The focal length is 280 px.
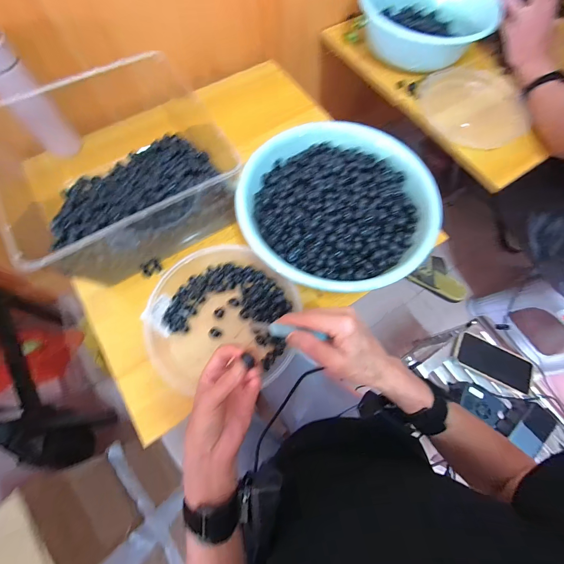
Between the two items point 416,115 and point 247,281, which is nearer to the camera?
point 247,281

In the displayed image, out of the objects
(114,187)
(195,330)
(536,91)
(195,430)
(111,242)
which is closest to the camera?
(195,430)

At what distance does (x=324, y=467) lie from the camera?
1.376ft

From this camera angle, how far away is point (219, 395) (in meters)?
0.27

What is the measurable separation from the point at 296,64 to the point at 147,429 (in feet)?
2.95

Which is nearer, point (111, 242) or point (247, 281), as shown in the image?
point (111, 242)

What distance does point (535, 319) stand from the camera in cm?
105.4

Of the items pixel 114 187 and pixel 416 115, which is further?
pixel 416 115

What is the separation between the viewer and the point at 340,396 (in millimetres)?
473

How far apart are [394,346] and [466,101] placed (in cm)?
72.4

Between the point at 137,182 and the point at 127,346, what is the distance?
29.0 cm

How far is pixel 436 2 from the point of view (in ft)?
2.23

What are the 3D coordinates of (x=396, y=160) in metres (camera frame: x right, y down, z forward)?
(0.194, -0.205, 0.470)

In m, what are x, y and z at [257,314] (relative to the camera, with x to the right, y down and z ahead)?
(-0.040, 0.052, 0.440)

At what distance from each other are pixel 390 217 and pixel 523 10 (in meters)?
0.62

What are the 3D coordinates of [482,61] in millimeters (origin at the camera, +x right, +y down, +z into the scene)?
(502, -550, 692)

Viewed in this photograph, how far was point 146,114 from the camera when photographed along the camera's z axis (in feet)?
2.01

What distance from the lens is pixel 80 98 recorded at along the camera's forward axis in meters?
0.57

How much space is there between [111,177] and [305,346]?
509 millimetres

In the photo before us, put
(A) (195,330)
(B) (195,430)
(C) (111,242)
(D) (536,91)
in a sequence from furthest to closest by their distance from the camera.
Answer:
(D) (536,91) → (A) (195,330) → (C) (111,242) → (B) (195,430)

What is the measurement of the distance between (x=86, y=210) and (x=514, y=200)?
44.85 inches

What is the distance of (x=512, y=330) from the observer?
86.0 centimetres

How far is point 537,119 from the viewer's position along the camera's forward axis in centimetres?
62.2
